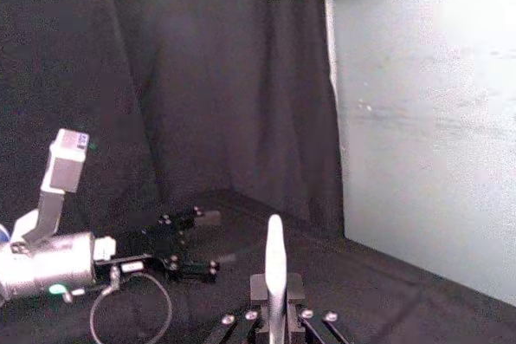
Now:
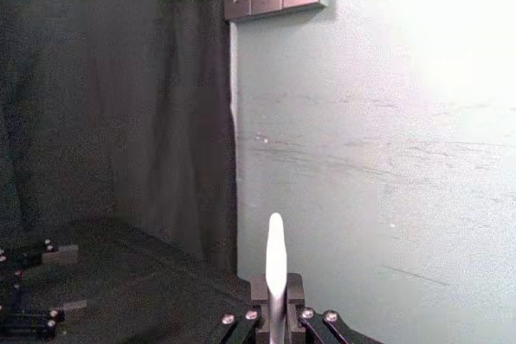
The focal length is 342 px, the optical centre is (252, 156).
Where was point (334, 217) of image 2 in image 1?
[448, 181]
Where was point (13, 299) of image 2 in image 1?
[183, 252]
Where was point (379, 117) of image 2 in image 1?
[500, 71]
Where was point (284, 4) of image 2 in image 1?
out of view
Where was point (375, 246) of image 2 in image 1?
[497, 210]
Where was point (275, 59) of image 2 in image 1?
[375, 22]
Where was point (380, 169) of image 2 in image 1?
[502, 128]
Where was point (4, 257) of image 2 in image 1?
[169, 221]
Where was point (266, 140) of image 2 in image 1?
[369, 108]
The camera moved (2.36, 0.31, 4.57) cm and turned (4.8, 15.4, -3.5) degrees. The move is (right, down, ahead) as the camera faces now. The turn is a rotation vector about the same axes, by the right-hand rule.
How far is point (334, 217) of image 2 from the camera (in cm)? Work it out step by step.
Same point in image 1: (448, 181)
Lens distortion: small
With the camera's turn undone = (448, 181) rotated by (-4.8, -15.4, 3.5) degrees = (339, 214)
Disparity in x = 339 - 334 = 5 px, too small to triangulate
Estimated depth ~ 76.4 cm
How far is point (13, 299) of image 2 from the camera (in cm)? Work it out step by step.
Same point in image 1: (183, 252)
Lens distortion: small
With the camera's turn undone = (183, 252) rotated by (-4.8, -15.4, 3.5) degrees = (68, 288)
Disparity in x = 68 - 13 = 55 px
Pixels from centre = 68 - 252 = -184 px
Depth = (focal length * move right - pixels from centre * move ahead) / disparity = (342 * 2.36 - (-184) * 4.57) / 55 = (807.12 - (-840.88)) / 55 = 1648 / 55 = 30.0 cm
